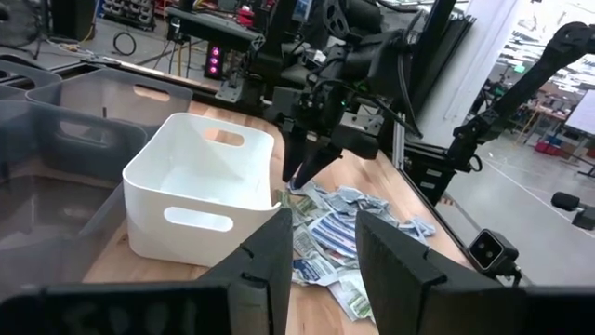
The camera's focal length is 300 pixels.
the small dark bin at (62, 210) side relative to gripper (left/right): left
remaining stroke from fingertips to the small dark bin at (62, 210): 192 mm
